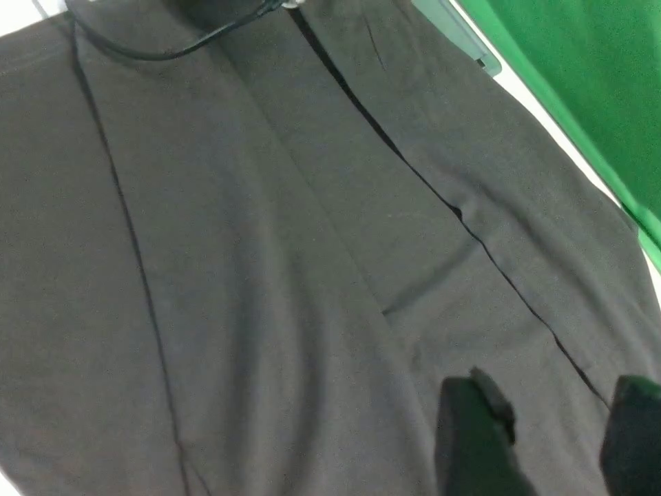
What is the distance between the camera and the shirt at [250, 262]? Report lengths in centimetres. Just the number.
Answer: 41.5
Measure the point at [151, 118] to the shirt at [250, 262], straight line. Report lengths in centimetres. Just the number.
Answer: 12.6
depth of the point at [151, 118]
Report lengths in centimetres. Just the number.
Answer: 43.7
